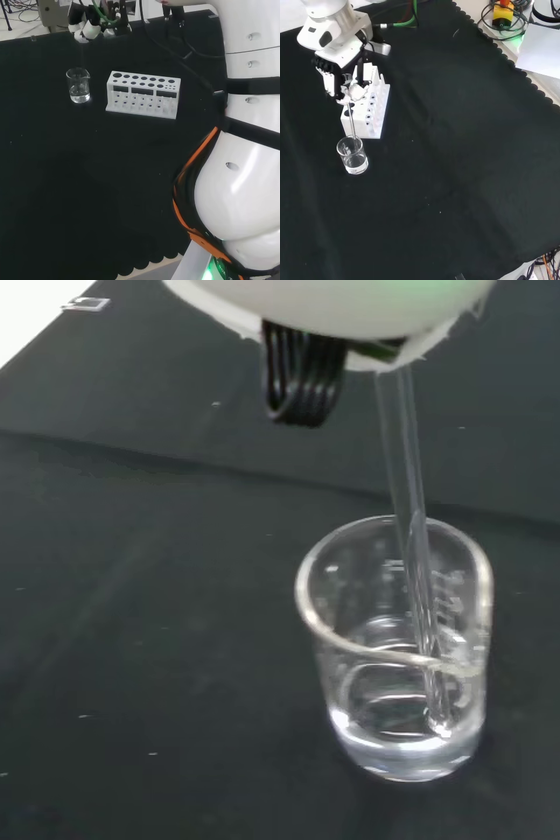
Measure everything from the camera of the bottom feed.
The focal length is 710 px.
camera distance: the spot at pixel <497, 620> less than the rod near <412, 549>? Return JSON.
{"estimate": false}
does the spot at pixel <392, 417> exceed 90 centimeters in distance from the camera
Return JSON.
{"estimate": false}
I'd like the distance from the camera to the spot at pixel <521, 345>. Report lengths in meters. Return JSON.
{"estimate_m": 0.505}
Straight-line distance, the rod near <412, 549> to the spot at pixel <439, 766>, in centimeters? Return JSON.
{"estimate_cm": 9.4}
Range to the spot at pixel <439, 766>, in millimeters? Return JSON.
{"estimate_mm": 303}
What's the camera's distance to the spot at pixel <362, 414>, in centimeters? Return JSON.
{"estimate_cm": 48.5}
